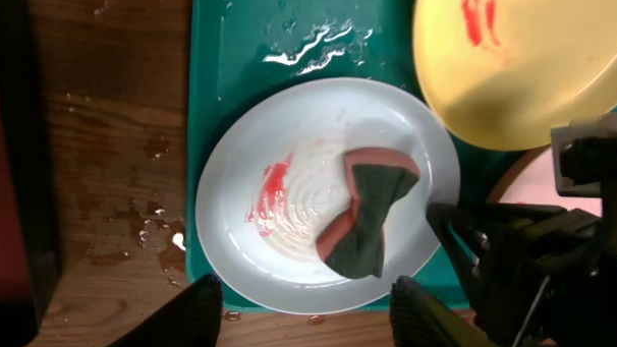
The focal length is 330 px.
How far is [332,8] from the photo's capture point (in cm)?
19.7

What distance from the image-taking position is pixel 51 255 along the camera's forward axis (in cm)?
21.6

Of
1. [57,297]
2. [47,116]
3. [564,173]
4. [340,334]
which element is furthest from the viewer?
[340,334]

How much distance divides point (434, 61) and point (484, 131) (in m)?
0.068

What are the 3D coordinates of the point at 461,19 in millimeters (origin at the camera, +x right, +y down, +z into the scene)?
(94, -95, 203)

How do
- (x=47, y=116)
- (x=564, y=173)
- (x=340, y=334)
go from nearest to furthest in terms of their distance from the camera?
1. (x=564, y=173)
2. (x=47, y=116)
3. (x=340, y=334)

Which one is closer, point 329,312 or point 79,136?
point 79,136

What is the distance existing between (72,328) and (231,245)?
0.482 feet

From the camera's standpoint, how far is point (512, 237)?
185mm

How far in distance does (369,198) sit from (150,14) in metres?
0.172

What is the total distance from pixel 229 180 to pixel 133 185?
2.51 inches

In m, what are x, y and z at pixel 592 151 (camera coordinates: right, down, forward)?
(0.137, -0.011, 0.159)

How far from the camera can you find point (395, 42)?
0.695 ft

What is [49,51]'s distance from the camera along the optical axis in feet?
0.594

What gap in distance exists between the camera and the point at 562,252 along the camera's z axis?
17.7 cm

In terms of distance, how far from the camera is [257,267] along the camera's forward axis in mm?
260

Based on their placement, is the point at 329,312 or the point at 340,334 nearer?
the point at 329,312

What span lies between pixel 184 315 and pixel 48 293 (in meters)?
0.206

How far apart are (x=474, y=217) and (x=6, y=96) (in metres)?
0.273

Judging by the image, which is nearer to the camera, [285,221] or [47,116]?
[47,116]

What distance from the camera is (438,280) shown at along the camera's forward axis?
0.310m

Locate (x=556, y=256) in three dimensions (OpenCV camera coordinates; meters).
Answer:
(0.132, 0.044, 0.174)

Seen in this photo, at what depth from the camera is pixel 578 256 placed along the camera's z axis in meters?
0.169
